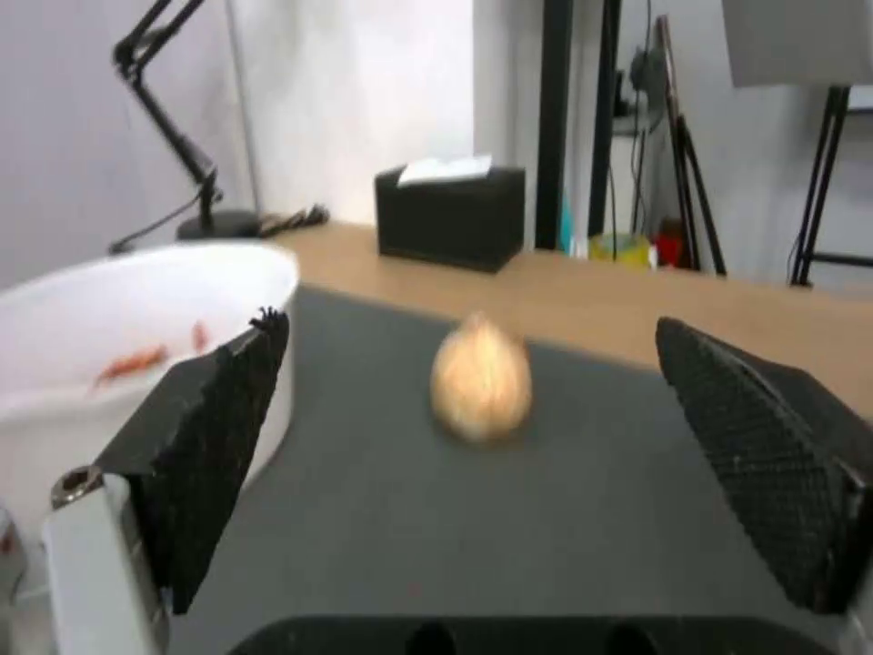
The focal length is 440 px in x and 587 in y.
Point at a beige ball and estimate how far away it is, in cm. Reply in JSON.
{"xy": [481, 380], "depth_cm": 31.4}
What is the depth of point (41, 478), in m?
0.231
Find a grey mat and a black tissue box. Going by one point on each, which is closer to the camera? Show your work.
Grey mat: at (454, 536), depth ≈ 26.5 cm
Black tissue box: at (451, 216), depth ≈ 61.0 cm
Comparison: 26.5 < 61.0
Closer: grey mat
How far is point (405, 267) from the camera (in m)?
0.645
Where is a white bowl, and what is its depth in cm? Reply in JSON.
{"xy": [99, 366], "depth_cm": 36.3}
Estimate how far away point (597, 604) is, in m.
0.227
